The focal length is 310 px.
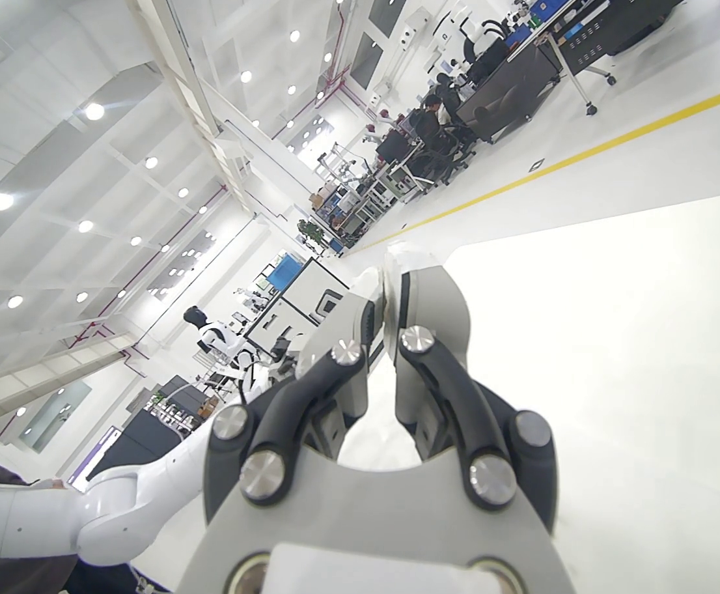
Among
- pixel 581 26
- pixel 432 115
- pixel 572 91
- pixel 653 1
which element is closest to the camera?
pixel 653 1

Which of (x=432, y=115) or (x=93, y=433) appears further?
(x=93, y=433)

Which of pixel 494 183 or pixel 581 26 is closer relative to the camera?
pixel 581 26

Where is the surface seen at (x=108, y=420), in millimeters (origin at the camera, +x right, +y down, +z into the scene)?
(-4567, 2252, 5654)

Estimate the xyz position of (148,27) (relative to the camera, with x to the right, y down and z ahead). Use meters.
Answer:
(-2.125, -2.674, 2.665)

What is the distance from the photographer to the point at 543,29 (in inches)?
70.63

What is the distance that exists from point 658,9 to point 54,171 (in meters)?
5.35

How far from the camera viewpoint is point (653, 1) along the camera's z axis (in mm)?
1397

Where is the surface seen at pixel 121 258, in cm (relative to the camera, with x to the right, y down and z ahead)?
(-417.9, -67.3, 528.0)

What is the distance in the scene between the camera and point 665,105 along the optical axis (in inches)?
57.26

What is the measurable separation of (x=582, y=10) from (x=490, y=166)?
1782 millimetres

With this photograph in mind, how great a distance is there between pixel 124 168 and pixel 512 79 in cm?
505.2

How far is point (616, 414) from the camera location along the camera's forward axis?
0.27 metres

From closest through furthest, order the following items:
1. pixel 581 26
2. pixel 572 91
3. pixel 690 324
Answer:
1. pixel 690 324
2. pixel 581 26
3. pixel 572 91

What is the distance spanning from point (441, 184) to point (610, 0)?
10.865 ft

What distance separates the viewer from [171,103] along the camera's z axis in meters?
3.88

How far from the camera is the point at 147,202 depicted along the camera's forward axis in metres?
4.87

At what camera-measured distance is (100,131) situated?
3.25m

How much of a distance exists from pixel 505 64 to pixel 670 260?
4131mm

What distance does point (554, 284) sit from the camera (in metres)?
0.42

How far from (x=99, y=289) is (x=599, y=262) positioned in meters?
6.99

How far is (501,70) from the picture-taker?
319.8 centimetres

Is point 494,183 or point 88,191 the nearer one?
point 494,183
